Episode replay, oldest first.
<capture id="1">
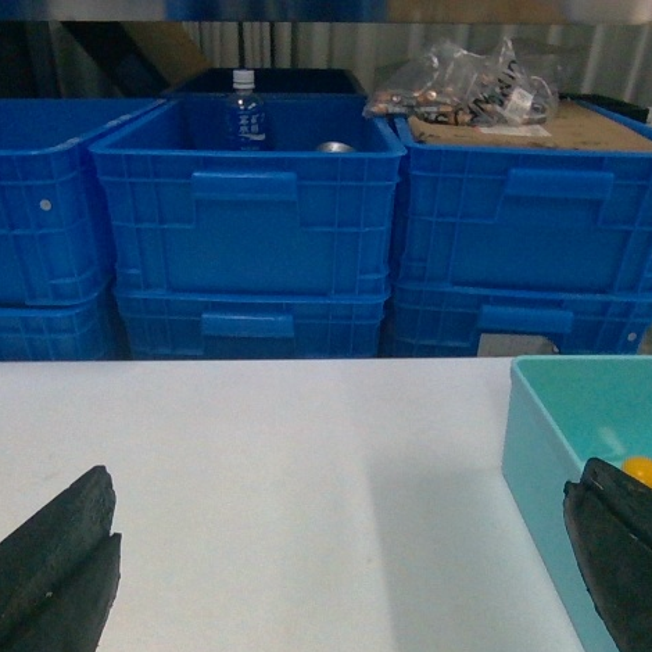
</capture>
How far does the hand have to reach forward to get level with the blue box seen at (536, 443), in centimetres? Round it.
Around 22 centimetres
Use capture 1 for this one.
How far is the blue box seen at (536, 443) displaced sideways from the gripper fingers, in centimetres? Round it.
15 centimetres to the right
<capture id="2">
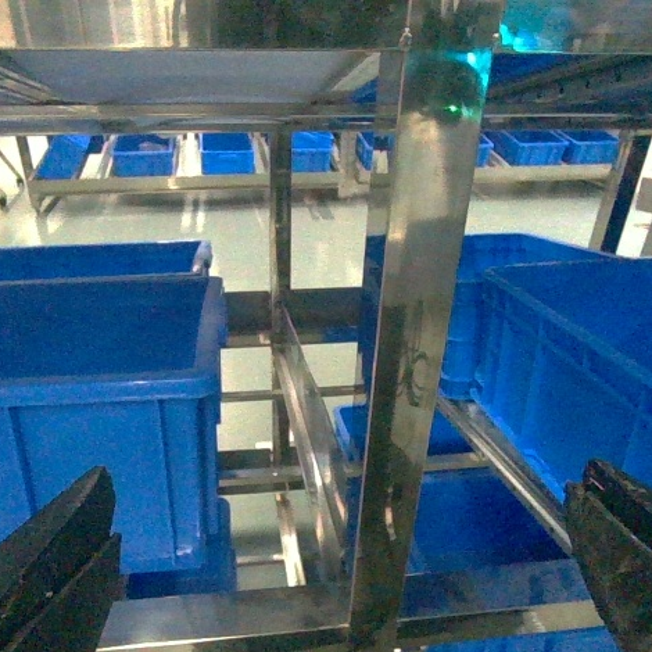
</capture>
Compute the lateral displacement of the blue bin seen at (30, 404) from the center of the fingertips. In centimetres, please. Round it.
18 centimetres to the left
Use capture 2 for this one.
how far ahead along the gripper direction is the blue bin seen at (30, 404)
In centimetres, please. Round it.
Around 22 centimetres
